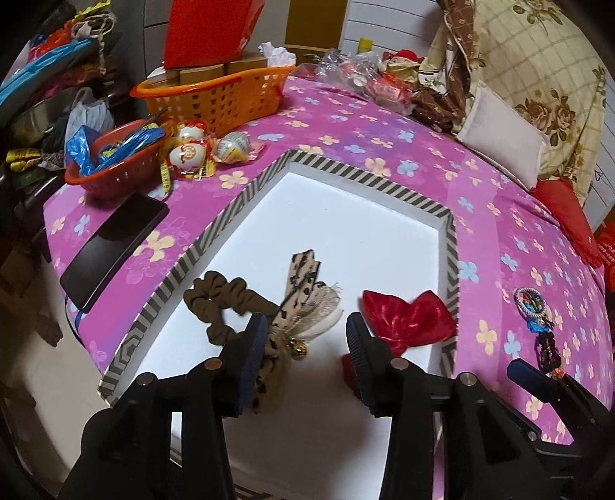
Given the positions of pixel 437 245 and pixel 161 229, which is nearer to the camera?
pixel 161 229

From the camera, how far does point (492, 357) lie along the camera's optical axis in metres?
0.182

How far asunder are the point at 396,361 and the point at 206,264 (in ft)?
0.593

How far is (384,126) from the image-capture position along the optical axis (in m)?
0.496

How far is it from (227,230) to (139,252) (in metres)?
0.105

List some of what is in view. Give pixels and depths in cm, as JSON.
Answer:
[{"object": "leopard-print bow", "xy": [296, 308], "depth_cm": 17.2}, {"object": "brown scrunchie", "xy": [219, 304], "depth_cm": 17.7}, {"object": "pink flowered sheet", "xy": [384, 127], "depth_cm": 49.0}, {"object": "dark phone", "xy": [115, 246], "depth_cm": 19.5}, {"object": "orange basket", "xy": [215, 96], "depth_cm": 28.8}, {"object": "red bowl", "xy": [112, 181], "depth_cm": 20.8}]

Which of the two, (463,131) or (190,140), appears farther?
(463,131)

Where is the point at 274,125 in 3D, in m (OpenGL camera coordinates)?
(-0.067, 0.260, -0.410)

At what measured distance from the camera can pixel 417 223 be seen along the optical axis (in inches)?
10.99

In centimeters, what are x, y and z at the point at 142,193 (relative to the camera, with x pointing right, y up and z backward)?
(-22.6, 8.9, -25.7)

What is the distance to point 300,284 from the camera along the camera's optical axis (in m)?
0.176

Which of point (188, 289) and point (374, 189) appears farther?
point (374, 189)

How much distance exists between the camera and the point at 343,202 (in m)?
0.283

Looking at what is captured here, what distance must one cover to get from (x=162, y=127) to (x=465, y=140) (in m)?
0.941

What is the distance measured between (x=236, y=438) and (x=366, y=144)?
477mm

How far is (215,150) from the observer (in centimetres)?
28.6

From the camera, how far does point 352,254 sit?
238 mm

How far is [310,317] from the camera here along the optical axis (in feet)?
0.571
